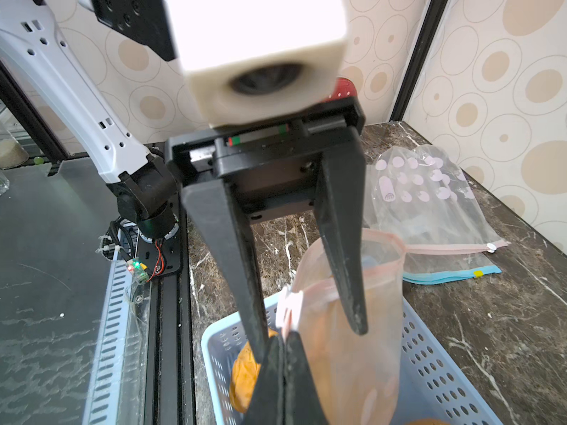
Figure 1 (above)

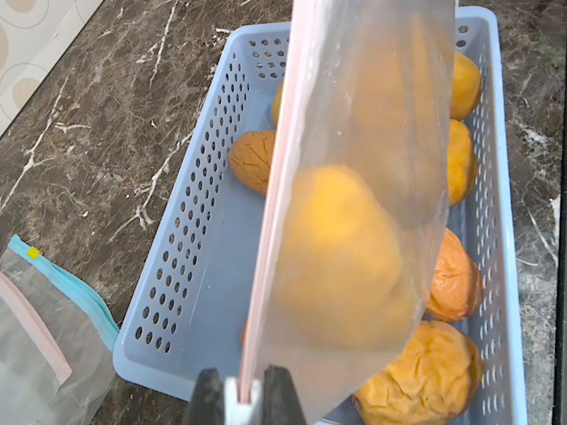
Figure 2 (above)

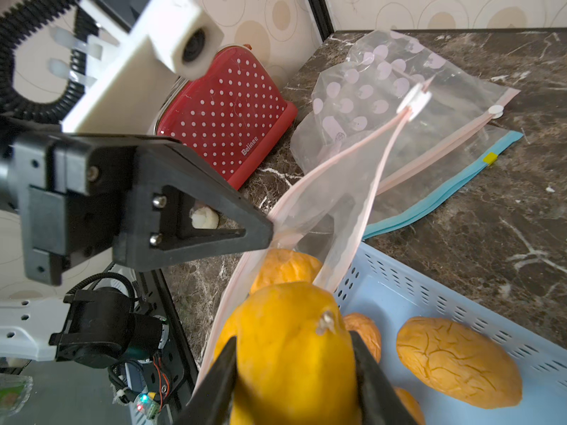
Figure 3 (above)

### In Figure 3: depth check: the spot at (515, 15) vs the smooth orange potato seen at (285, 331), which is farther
spot at (515, 15)

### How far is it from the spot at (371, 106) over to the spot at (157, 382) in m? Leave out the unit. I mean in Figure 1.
0.874

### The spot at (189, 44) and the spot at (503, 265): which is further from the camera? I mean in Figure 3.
spot at (503, 265)

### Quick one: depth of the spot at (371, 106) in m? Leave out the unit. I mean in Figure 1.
0.808

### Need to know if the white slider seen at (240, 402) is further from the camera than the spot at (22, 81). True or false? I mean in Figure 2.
false

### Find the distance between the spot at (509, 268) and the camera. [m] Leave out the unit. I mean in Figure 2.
0.262

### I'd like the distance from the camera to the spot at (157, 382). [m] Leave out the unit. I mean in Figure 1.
0.323

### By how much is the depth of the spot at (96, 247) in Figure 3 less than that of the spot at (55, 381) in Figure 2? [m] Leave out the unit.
0.224

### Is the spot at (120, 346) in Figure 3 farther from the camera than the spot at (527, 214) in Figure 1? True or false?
false

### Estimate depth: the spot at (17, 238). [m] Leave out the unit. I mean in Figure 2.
0.470

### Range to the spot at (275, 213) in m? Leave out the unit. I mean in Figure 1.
0.157

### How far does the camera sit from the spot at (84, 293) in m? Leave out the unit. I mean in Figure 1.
0.390

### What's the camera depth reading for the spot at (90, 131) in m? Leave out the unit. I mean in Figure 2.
0.534

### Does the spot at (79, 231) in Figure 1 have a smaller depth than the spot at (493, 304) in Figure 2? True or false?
false

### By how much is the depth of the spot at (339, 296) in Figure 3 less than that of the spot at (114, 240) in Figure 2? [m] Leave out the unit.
0.164

